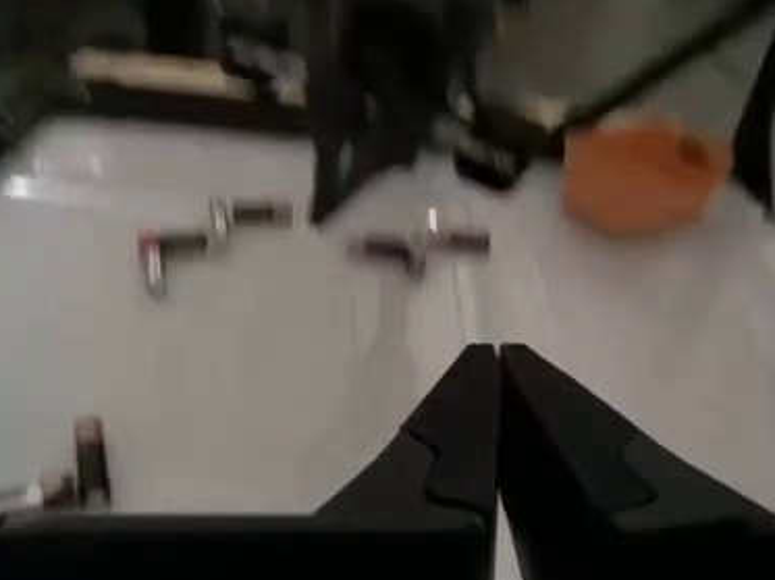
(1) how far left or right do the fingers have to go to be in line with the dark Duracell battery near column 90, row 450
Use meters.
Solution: Left: 0.180 meters
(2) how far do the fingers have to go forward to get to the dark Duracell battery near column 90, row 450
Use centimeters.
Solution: 18.3 centimeters
